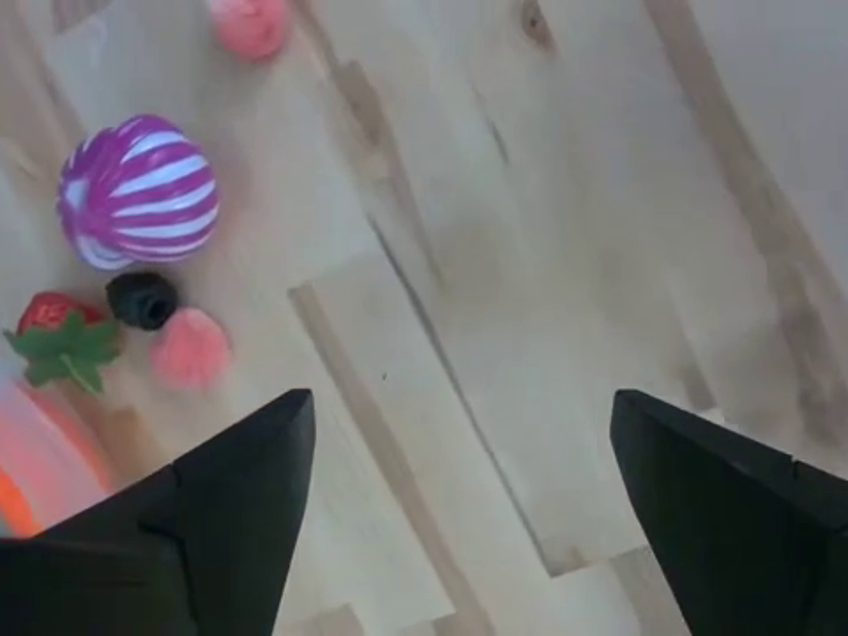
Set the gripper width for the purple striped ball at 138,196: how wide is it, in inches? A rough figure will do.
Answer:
Roughly 2 in
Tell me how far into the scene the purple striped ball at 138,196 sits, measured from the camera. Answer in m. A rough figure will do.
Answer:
Roughly 0.18 m
